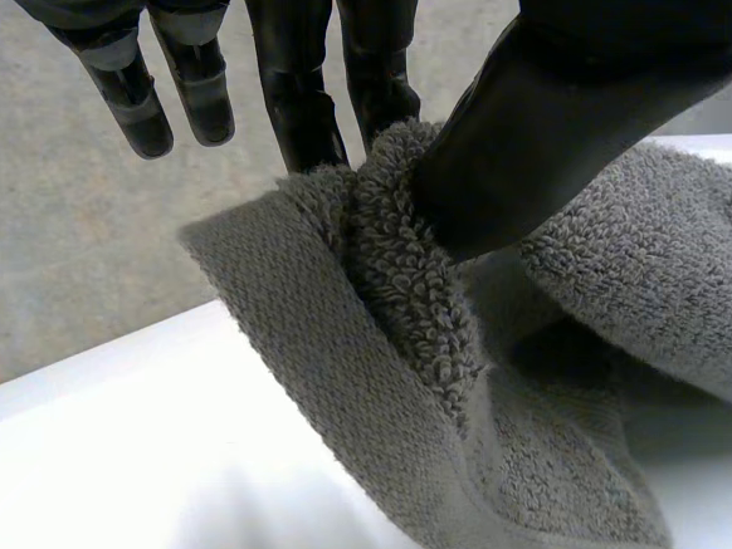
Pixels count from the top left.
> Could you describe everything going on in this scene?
A black robotic hand pinches the edge of a grey terry cloth towel between its thumb and fingers. The towel drapes in folds over a smooth white surface. Beyond the edge of that surface, a mottled grey-beige floor is visible.
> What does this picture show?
It shows a close-up of a black robotic hand gripping a fluffy grey towel over a white surface.
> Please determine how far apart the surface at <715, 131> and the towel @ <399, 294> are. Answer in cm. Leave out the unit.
128.4
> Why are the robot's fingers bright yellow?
They aren't yellow; they're black.
